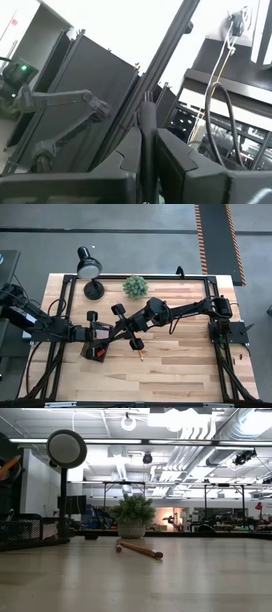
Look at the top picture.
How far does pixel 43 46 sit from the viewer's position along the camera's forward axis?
2883mm

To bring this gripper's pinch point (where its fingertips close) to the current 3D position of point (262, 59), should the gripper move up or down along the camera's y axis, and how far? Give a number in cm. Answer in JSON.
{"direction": "up", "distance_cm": 51.5}

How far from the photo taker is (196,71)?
3.608m

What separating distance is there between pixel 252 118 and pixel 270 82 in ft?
2.096

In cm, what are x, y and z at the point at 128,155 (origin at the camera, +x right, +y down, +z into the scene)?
(-0.3, 2.0, 7.0)

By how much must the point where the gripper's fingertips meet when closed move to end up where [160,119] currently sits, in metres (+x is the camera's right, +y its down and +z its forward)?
(0.370, 0.256, 2.731)

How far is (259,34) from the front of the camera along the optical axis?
1.929 metres

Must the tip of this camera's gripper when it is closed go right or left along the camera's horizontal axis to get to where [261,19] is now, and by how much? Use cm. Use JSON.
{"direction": "right", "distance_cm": 120.6}

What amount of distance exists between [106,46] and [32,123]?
1.333 metres

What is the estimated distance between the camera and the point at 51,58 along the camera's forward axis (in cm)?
234.8

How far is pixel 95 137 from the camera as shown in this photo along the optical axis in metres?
2.396

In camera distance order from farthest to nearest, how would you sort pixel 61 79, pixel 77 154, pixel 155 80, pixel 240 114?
pixel 240 114 > pixel 77 154 > pixel 61 79 > pixel 155 80

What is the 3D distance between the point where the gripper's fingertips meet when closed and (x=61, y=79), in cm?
216.2

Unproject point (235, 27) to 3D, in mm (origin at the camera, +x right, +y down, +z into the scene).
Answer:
(1686, -1255, 3123)

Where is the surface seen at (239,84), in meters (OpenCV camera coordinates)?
(1.824, -0.305, 3.255)

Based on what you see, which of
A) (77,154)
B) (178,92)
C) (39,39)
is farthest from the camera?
(178,92)

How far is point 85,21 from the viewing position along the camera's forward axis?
9.421 ft

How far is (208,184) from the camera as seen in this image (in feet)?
0.148

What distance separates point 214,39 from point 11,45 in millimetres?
3574

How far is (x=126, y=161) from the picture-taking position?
6.5cm

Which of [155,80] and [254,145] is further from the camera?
[254,145]

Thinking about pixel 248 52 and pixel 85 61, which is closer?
pixel 85 61

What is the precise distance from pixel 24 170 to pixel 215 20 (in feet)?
12.329

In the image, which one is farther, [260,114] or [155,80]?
[260,114]

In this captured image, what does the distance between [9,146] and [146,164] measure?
9.567ft

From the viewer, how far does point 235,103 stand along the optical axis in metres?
3.289

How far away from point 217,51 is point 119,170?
400.3cm
